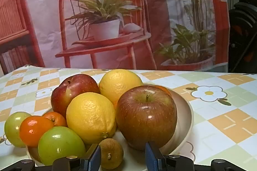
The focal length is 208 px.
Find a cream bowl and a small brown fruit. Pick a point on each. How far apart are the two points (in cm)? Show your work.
Cream bowl: at (184, 112), depth: about 23.0 cm
Small brown fruit: at (111, 153), depth: about 18.4 cm
Offset in the image plane: about 8.7 cm
Depth offset = 23.0 - 18.4 = 4.6 cm
Total distance = sqrt(offset in the image plane^2 + depth offset^2) = sqrt(8.7^2 + 4.6^2) = 9.8 cm
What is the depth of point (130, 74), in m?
0.27
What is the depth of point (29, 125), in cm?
20.3
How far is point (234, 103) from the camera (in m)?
0.26
